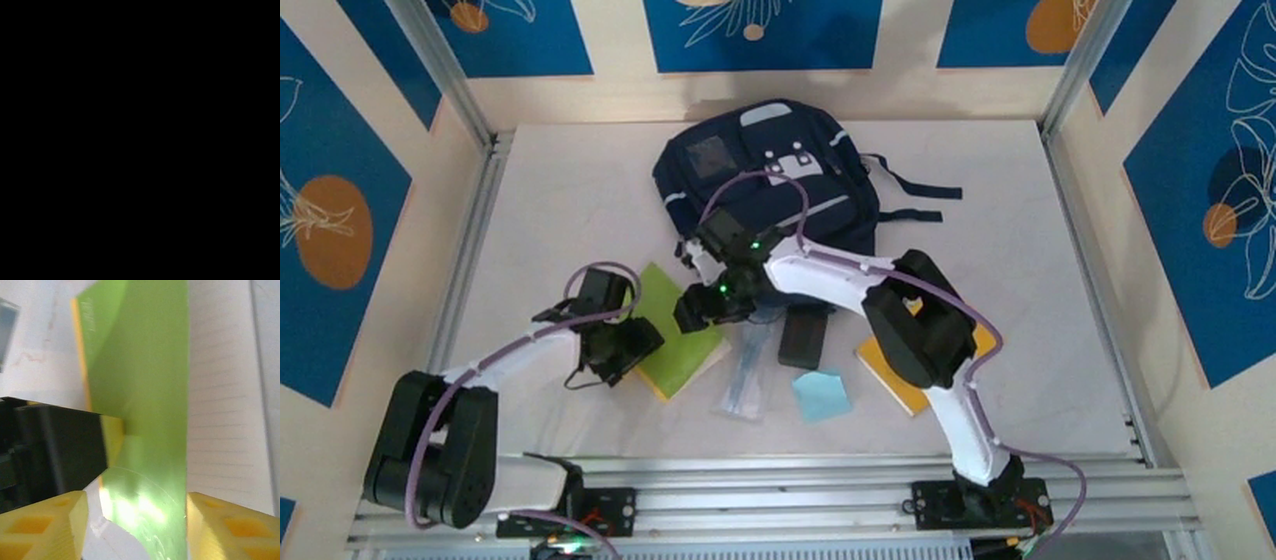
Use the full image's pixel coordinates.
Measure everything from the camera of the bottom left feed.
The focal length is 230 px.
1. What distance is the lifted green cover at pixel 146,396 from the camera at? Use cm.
17.4cm
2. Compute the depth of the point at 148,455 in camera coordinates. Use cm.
18.2cm
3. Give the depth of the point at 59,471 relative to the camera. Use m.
0.122m
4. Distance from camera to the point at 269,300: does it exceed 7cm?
Yes
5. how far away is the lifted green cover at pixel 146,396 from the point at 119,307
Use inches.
3.0in
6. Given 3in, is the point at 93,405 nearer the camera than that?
No
